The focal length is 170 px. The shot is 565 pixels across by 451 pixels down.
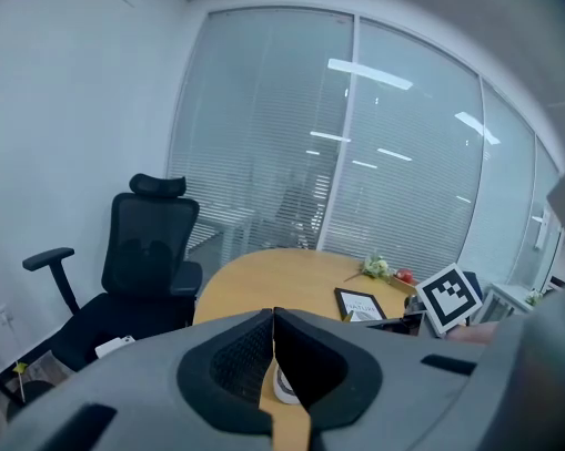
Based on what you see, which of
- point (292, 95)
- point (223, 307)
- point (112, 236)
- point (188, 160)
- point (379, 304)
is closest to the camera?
point (223, 307)

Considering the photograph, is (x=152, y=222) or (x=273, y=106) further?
(x=273, y=106)

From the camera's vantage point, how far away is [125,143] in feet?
2.184

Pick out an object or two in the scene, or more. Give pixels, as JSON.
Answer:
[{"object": "cup", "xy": [284, 387]}]

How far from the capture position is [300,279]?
589mm

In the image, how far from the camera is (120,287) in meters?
0.589

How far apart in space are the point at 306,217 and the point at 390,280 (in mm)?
527

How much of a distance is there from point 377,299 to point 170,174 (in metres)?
1.296

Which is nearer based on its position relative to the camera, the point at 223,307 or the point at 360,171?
the point at 223,307

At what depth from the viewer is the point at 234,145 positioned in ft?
2.885

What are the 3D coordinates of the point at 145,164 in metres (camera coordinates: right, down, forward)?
(-0.826, -0.381, 0.802)

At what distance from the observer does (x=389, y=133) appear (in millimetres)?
797

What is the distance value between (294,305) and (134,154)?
1.145 meters

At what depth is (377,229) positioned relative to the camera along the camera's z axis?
0.908 meters

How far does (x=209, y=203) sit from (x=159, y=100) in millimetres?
755

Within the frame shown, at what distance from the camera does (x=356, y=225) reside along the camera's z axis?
913 millimetres

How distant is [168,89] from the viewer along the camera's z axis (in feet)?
2.455

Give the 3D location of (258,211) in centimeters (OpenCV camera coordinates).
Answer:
(-14.0, -8.4, 95.4)
